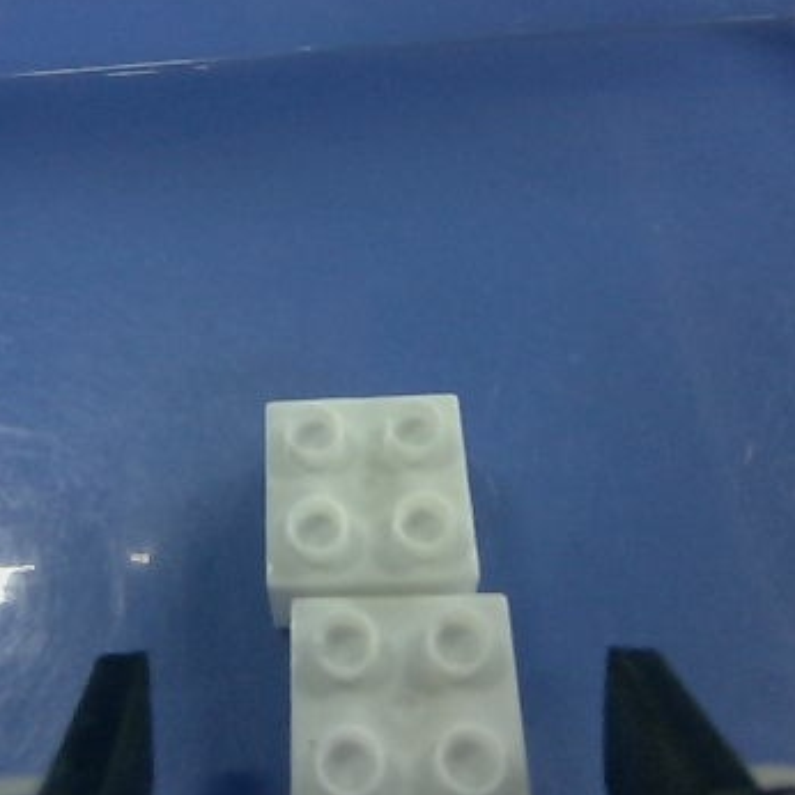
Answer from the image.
Tell me the distance from the viewpoint to the block at x=407, y=706. [centimeters]

It's about 15.0 centimeters away.

How much lateral travel brings the tool tip in line with the block at x=407, y=706? [centimeters]

0.4 centimeters right.

